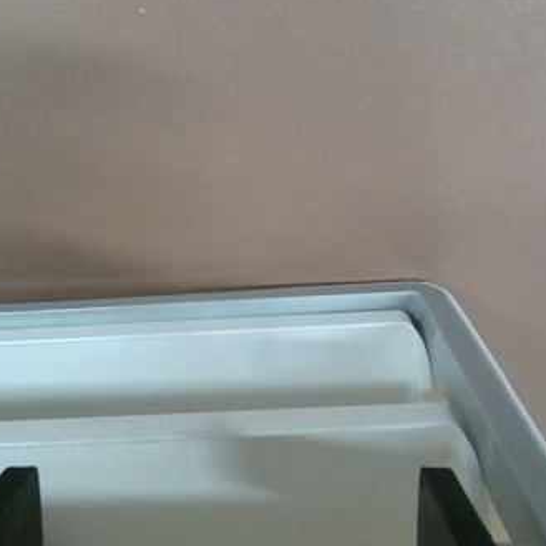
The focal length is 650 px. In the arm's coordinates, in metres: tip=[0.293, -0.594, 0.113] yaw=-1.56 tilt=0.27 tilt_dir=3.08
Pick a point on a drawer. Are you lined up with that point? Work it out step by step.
Drawer: pixel (117, 438)
Spot straight below the gripper: (237, 435)
Error right in the picture ≈ -0.037 m
Error up in the picture ≈ -0.002 m
Picture right, in the arm's axes = (cos(yaw), sin(yaw)) = (cos(-1.56), sin(-1.56)) = (0.011, -1.000)
Picture up, in the arm's axes = (-sin(yaw), cos(yaw)) = (1.000, 0.011)
Move = error right · picture right + error up · picture up = -0.037 · (0.011, -1.000) + (-0.002) · (1.000, 0.011) = (-0.002, 0.037) m
Goal = tip + move = (0.293, -0.594) + (-0.002, 0.037) = (0.291, -0.557) m
Length of the move = √((-0.002)² + 0.037²) = 0.037 m
Lined up (within 0.02 m)? 0.037 ≥ 0.02, so no
